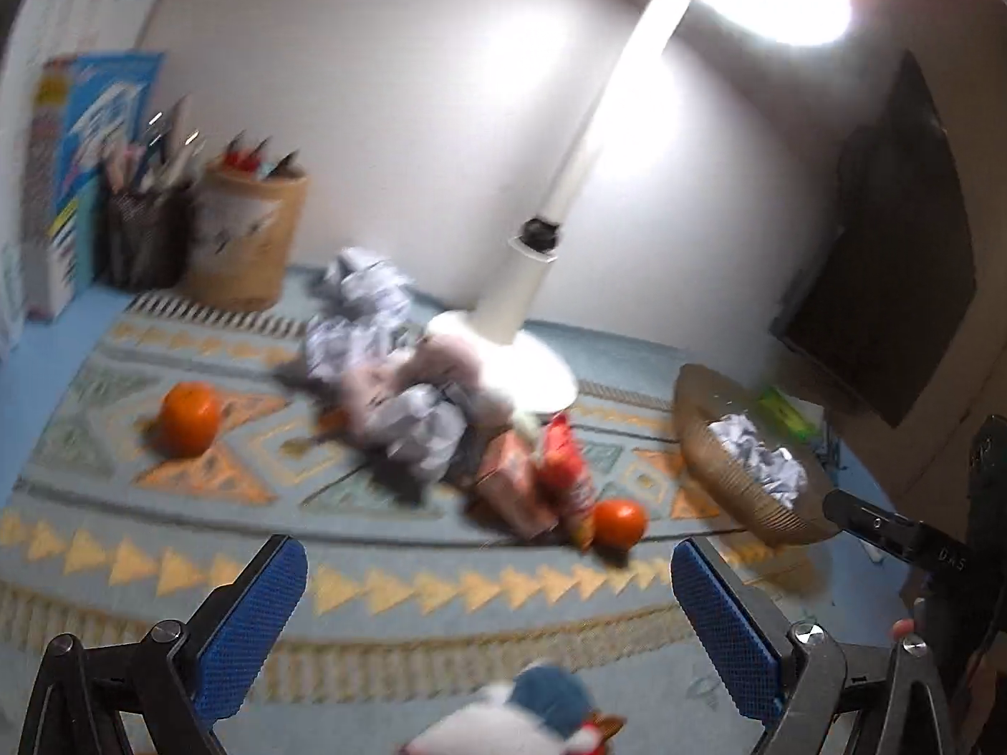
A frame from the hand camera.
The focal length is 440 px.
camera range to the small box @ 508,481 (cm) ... 25
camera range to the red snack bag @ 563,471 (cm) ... 26
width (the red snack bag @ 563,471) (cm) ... 3
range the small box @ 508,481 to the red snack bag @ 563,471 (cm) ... 3
